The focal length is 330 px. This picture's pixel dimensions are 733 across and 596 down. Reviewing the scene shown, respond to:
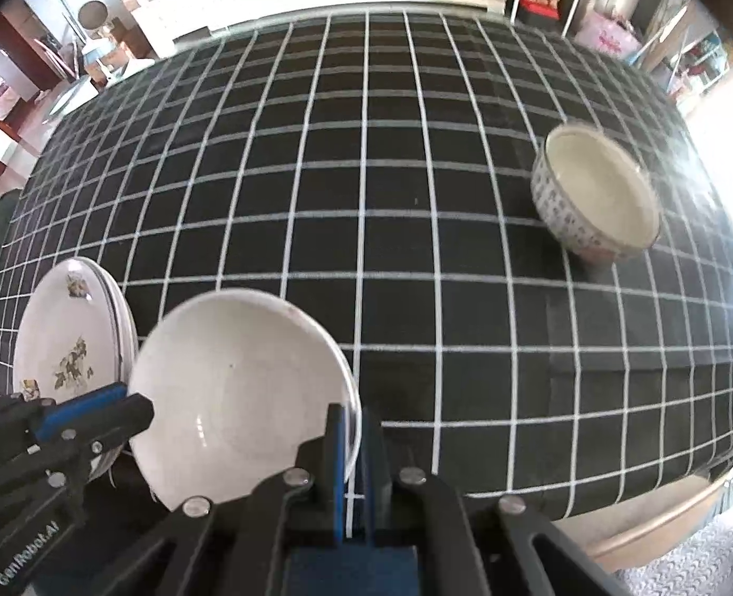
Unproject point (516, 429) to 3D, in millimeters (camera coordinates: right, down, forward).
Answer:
(98, 82, 179)

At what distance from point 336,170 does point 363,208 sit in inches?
1.68

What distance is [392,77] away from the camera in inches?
10.65

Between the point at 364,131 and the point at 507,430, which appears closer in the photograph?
the point at 507,430

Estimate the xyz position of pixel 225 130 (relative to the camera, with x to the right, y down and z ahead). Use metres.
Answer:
(-0.134, -0.168, 0.262)

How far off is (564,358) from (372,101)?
267mm

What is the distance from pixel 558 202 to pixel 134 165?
394 millimetres

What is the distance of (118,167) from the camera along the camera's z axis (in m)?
0.267

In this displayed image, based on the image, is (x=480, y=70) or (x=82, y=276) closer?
(x=82, y=276)

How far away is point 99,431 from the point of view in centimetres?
8.5

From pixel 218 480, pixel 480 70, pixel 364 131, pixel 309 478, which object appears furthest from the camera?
pixel 480 70

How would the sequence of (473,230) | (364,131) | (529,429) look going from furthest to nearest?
(364,131) > (473,230) > (529,429)

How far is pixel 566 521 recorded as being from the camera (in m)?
0.144

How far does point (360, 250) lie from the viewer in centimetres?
21.7

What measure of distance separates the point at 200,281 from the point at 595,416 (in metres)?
0.308

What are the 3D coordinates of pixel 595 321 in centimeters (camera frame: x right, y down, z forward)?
(17.1, 1.3, 19.5)

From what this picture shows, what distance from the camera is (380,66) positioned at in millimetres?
278

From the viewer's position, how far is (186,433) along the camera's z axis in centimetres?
13.7

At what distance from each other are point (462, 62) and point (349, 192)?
0.748 feet

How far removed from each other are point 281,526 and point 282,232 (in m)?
0.200

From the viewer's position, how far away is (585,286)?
0.665 feet

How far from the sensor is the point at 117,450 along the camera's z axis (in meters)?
0.153
